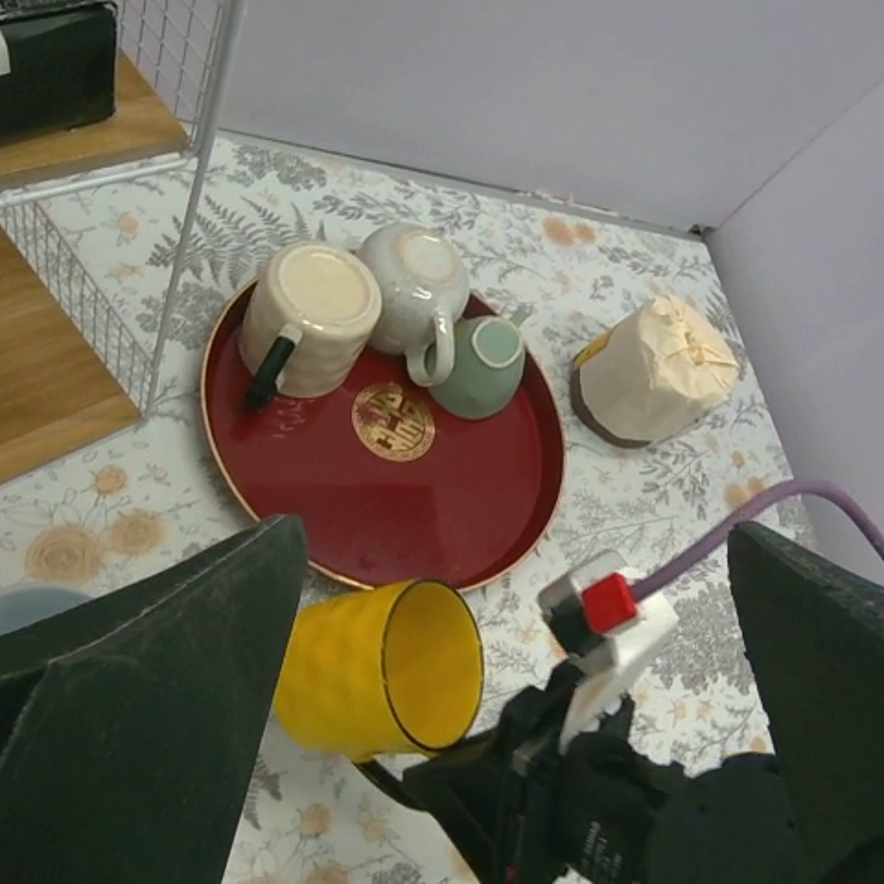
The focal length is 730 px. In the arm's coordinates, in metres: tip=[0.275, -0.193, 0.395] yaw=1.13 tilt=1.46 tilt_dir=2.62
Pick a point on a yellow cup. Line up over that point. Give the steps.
Yellow cup: at (382, 667)
Where the gripper would land: (177, 763)
Gap right in the picture ~ 0.057 m
Gap up in the picture ~ 0.028 m
Picture right, in the arm's axes = (cos(yaw), sin(yaw)) = (cos(1.13), sin(1.13)) = (0.427, 0.904)
Picture up, in the arm's axes = (-sin(yaw), cos(yaw)) = (-0.904, 0.427)
Move = gap right * picture right + gap up * picture up = 0.057 * (0.427, 0.904) + 0.028 * (-0.904, 0.427) = (-0.001, 0.063) m
Goal = tip + move = (0.275, -0.193) + (-0.001, 0.063) = (0.274, -0.130) m
Length of the move = sqrt((-0.001)**2 + 0.063**2) = 0.063 m
Already lined up (within 0.02 m)? 0.063 >= 0.02, so no
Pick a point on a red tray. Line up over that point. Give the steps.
Red tray: at (407, 488)
Where the gripper would land: (177, 763)
Gap right in the picture ~ 0.121 m
Gap up in the picture ~ 0.210 m
Picture right, in the arm's axes = (cos(yaw), sin(yaw)) = (cos(1.13), sin(1.13)) = (0.427, 0.904)
Picture up, in the arm's axes = (-sin(yaw), cos(yaw)) = (-0.904, 0.427)
Move = gap right * picture right + gap up * picture up = 0.121 * (0.427, 0.904) + 0.210 * (-0.904, 0.427) = (-0.138, 0.199) m
Goal = tip + move = (0.275, -0.193) + (-0.138, 0.199) = (0.137, 0.006) m
Length of the move = sqrt((-0.138)**2 + 0.199**2) = 0.242 m
Already lined up (within 0.02 m)? 0.242 >= 0.02, so no
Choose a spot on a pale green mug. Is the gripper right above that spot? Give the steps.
Pale green mug: at (481, 385)
Where the gripper would land: (177, 763)
Gap right in the picture ~ 0.155 m
Gap up in the picture ~ 0.291 m
Picture right, in the arm's axes = (cos(yaw), sin(yaw)) = (cos(1.13), sin(1.13)) = (0.427, 0.904)
Picture up, in the arm's axes = (-sin(yaw), cos(yaw)) = (-0.904, 0.427)
Move = gap right * picture right + gap up * picture up = 0.155 * (0.427, 0.904) + 0.291 * (-0.904, 0.427) = (-0.197, 0.264) m
Goal = tip + move = (0.275, -0.193) + (-0.197, 0.264) = (0.078, 0.071) m
Length of the move = sqrt((-0.197)**2 + 0.264**2) = 0.329 m
Lined up (within 0.02 m)? 0.329 >= 0.02, so no
